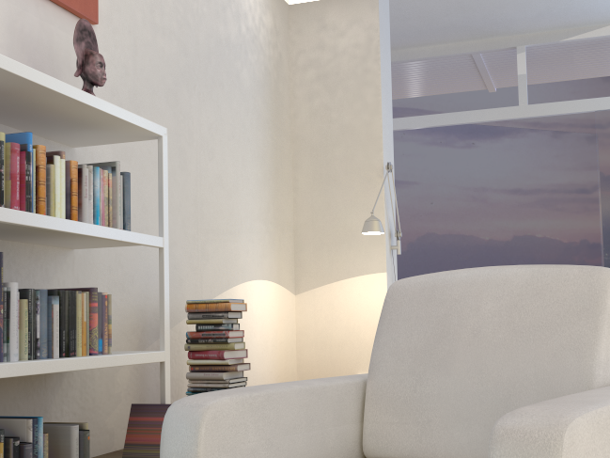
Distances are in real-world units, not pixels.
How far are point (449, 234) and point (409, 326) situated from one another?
38.3ft

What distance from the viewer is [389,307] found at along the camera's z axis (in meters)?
2.23

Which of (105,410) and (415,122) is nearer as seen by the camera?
(105,410)

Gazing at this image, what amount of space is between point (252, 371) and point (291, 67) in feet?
7.94

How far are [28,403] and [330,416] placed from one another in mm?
1674

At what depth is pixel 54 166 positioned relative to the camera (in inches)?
113

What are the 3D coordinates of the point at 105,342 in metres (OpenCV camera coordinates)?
(-0.74, 0.42, 3.10)

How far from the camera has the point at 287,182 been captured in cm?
623

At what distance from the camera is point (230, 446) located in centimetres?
179

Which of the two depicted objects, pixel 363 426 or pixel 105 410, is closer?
pixel 363 426

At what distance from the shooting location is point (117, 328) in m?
3.90

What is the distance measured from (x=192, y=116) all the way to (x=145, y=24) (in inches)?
24.7

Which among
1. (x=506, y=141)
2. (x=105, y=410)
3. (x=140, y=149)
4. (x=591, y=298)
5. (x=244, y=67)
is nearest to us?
(x=591, y=298)

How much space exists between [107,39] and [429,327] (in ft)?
8.33

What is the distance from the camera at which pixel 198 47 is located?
494 cm

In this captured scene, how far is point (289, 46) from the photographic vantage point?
21.2ft

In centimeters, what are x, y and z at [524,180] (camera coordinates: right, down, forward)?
(377, -84, 1427)

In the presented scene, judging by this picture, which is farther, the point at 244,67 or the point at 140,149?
the point at 244,67

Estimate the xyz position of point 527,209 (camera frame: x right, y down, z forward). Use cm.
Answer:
(381, -34, 1422)

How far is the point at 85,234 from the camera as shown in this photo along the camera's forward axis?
291cm

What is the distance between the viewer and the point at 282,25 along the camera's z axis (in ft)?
20.8

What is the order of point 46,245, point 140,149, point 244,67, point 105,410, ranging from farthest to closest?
1. point 244,67
2. point 140,149
3. point 105,410
4. point 46,245

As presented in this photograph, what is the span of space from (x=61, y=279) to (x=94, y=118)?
760 millimetres
